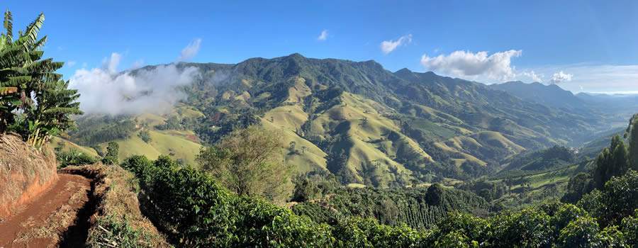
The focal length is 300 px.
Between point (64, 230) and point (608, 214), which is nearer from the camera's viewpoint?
point (64, 230)

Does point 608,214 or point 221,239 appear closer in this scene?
point 221,239

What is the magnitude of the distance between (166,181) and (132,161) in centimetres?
4213

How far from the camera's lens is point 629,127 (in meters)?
76.4

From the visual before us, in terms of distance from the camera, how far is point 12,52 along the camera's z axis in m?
16.1

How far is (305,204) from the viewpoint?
59906mm

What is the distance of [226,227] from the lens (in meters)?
15.4

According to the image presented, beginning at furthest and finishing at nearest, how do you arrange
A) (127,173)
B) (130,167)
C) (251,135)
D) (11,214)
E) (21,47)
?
(130,167) → (251,135) → (127,173) → (21,47) → (11,214)

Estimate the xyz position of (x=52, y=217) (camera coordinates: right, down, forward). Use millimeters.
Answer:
(-12066, 4226, 13805)

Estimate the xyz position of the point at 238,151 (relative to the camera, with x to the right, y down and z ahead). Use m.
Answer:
(-9.99, 3.48, 37.81)

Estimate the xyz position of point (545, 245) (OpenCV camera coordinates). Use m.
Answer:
(9.18, 4.93, 12.34)

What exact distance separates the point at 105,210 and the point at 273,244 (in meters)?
8.35

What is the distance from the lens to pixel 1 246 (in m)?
11.3

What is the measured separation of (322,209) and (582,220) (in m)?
53.7

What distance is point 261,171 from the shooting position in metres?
38.3

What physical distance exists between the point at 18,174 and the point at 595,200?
33.9m

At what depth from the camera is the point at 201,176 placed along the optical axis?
20.3 m

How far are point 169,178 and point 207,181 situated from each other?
4.43 metres

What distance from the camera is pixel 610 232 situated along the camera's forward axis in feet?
37.5

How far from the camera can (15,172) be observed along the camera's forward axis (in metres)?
14.5

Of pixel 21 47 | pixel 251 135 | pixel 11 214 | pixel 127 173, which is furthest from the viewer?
pixel 251 135

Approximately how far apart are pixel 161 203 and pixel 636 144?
278ft

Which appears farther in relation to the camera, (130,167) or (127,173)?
(130,167)
